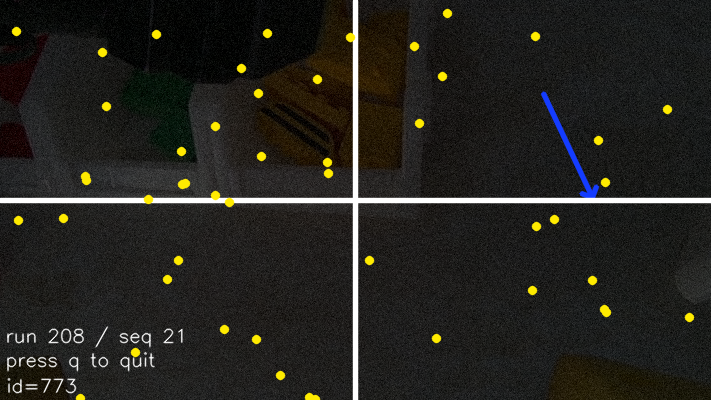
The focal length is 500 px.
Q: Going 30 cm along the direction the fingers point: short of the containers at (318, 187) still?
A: no
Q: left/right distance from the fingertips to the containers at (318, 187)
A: right: 0.8 cm
